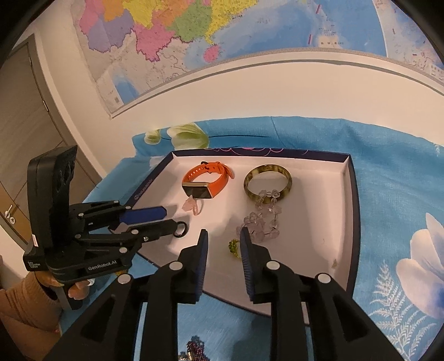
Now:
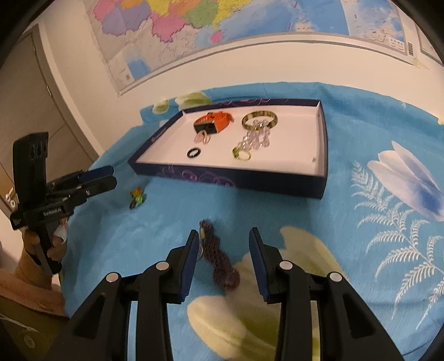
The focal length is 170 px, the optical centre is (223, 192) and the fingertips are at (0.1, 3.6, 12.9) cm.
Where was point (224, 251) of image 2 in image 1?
out of view
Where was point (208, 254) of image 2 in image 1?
out of view
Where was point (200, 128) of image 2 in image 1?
[190, 190]
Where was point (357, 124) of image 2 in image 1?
[391, 191]
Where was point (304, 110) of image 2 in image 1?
[326, 165]
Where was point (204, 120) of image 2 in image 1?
[196, 175]
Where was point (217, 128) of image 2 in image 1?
[212, 193]
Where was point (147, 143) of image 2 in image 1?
[130, 201]
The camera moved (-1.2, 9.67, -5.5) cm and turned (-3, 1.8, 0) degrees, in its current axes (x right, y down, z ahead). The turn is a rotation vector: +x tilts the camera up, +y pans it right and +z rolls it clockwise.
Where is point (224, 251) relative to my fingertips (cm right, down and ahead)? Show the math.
Same point in image 1: out of view, so can't triangulate
Estimated depth ≈ 14.3 cm
Right of the camera ≈ 0.1 cm
Down from the camera ≈ 5.2 cm
Offset = (right, down, depth) − fingertips = (0.1, 5.2, 14.3) − (0.1, 3.6, 12.9) = (0.0, 1.6, 1.4) cm
Between the fingers? no
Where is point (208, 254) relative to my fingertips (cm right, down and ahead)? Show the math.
Same point in image 1: out of view, so can't triangulate
Estimated depth ≈ 14.5 cm
Right of the camera ≈ -1.3 cm
Down from the camera ≈ 5.6 cm
Offset = (right, down, depth) − fingertips = (-1.3, 5.6, 14.5) − (0.1, 3.6, 12.9) = (-1.4, 2.0, 1.6) cm
Between the fingers? no
